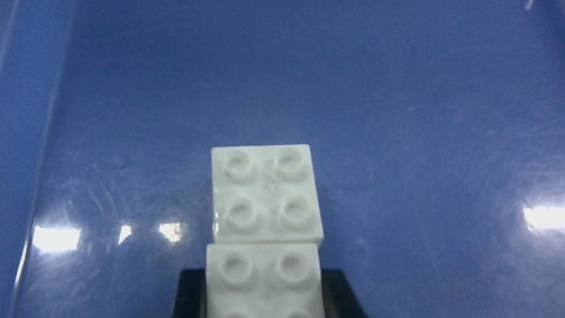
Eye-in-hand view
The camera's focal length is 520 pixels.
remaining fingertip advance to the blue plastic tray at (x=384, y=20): 80 mm.
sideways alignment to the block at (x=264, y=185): 1 mm to the right.
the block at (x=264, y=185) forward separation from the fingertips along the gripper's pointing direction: 6 mm.
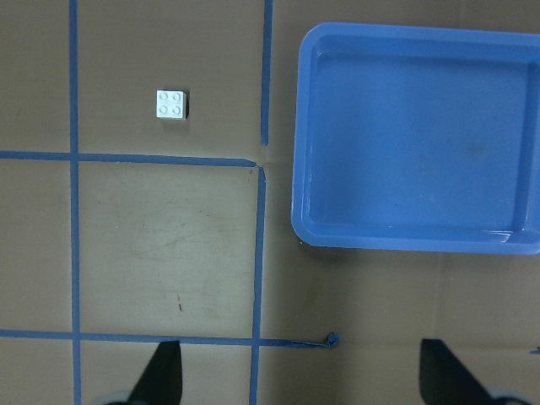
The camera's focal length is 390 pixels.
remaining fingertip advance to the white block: 333 mm.
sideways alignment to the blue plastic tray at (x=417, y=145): 171 mm to the right.
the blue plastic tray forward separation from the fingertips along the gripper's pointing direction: 356 mm.
